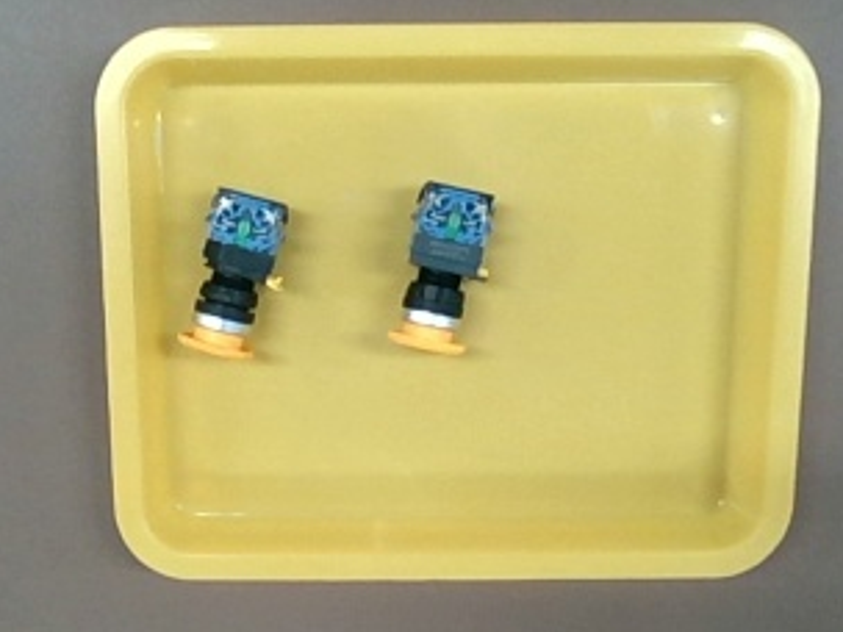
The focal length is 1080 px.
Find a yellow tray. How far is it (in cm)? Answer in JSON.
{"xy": [611, 433], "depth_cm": 54.7}
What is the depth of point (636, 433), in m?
0.55
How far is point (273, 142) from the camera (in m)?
0.52
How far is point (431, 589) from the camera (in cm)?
56.4
